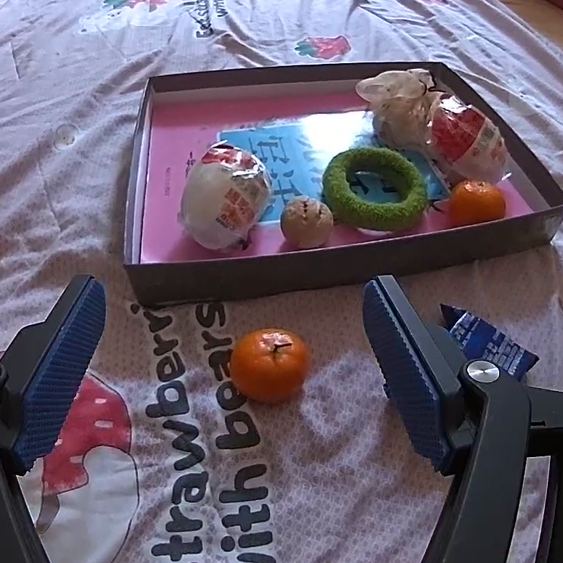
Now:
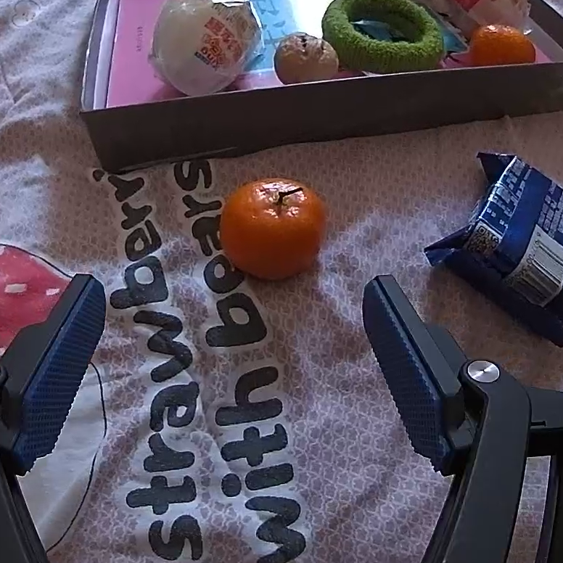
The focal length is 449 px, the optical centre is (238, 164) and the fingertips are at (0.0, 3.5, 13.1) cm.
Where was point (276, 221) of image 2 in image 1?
[271, 365]
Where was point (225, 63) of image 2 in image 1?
[240, 225]
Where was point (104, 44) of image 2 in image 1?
[138, 193]
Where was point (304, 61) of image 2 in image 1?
[304, 225]
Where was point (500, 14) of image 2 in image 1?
[480, 167]
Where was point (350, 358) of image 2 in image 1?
[320, 461]
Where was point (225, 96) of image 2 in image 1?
[239, 260]
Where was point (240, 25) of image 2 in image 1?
[253, 193]
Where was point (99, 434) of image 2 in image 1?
[134, 505]
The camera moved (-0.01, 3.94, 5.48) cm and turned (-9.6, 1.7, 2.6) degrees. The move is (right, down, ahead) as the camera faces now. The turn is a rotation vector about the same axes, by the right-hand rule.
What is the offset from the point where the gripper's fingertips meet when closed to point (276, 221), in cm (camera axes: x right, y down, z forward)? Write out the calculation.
In image 1: (271, 365)
Lens distortion: too large to triangulate
Depth ≈ 14.9 cm
Right of the camera = (x − centre x) × depth ÷ focal length = (276 − 238) × 14.9 ÷ 449 = 1.3 cm
Down from the camera = (y − centre y) × depth ÷ focal length = (221 − 164) × 14.9 ÷ 449 = 1.9 cm
From the fingertips = (right, down, depth) − fingertips = (1.3, 1.9, 14.9) − (0.0, 3.5, 13.1) = (1.3, -1.6, 1.8) cm
Would the fingertips close on that exact spot? no
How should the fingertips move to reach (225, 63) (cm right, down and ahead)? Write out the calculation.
In image 1: (240, 225)
Lens distortion: small
Without the rotation = (240, 225) rotated by (9.6, -1.7, -2.6) degrees = (228, 150)
Shift in y = 150 − 63 = 87 px
Pixels from centre = 150 − 164 = -14 px
Depth = (focal length × move down − pixels from centre × move ahead) ÷ shift = (449 × 3.94 − (-14) × 5.48) ÷ 87 = (1769.06 − (-76.72)) ÷ 87 = 1845.78 ÷ 87 = 21.2 cm
Right of the camera = (x − centre x) × depth ÷ focal length = (225 − 238) × 21.2 ÷ 449 = -0.6 cm
Down from the camera = (y − centre y) × depth ÷ focal length = (63 − 164) × 21.2 ÷ 449 = -4.8 cm
From the fingertips = (right, down, depth) − fingertips = (-0.6, -4.8, 21.2) − (0.0, 3.5, 13.1) = (-0.6, -8.3, 8.1) cm
Would the fingertips close on that exact spot? no
